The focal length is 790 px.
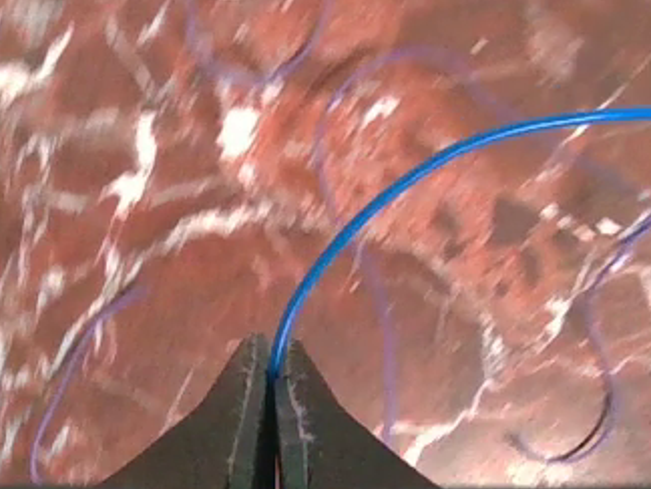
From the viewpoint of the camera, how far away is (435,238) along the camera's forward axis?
344mm

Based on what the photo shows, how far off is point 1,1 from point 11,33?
1.4cm

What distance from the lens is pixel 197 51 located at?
1.073 ft

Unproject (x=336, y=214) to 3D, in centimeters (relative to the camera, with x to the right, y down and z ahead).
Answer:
(0.4, -1.3, 33.2)

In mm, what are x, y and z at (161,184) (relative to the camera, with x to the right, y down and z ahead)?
(-66, -24, 311)

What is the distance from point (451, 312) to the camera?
340 mm

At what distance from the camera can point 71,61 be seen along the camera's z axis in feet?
1.015

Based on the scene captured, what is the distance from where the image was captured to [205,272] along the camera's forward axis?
0.310m

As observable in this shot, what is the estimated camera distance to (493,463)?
0.332 metres

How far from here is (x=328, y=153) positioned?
33.7cm

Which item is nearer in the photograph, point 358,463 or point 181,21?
point 358,463

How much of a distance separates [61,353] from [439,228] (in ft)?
0.544

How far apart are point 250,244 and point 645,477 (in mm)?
204

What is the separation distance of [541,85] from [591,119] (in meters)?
0.028

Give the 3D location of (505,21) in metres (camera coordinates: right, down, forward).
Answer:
(0.084, -0.105, 0.379)

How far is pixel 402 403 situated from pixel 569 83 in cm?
17.5

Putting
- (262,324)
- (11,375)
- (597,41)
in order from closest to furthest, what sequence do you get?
1. (11,375)
2. (262,324)
3. (597,41)

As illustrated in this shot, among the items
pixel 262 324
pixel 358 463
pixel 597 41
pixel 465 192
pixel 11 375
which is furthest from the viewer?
pixel 597 41

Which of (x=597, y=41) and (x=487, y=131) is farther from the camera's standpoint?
(x=597, y=41)

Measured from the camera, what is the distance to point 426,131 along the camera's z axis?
354 millimetres

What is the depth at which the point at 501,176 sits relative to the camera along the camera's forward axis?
1.185 ft

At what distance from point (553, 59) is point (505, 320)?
0.130 metres

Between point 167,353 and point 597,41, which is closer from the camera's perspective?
point 167,353
